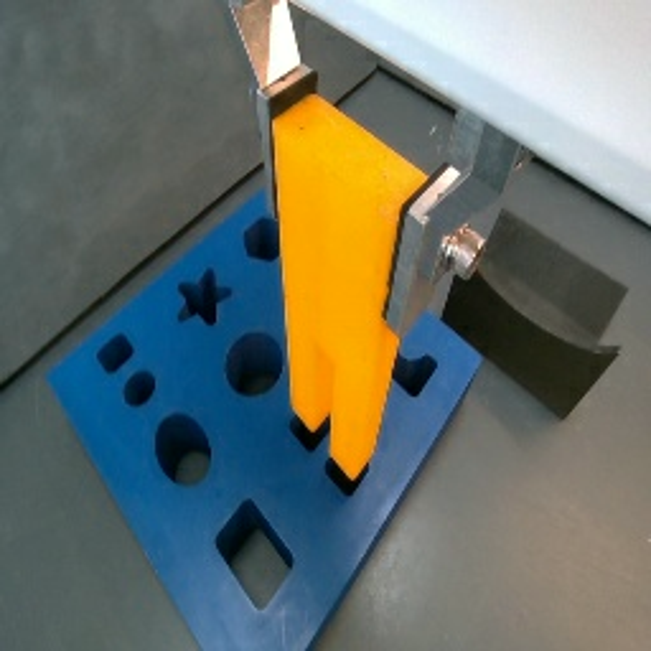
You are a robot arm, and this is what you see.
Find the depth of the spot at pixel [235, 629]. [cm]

21.4 centimetres

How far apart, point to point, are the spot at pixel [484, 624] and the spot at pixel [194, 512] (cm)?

19.4 centimetres

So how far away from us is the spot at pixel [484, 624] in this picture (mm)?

257 millimetres

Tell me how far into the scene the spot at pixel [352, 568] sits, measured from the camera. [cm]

22.8 centimetres

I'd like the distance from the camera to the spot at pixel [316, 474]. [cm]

25.3 centimetres

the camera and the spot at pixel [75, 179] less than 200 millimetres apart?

no

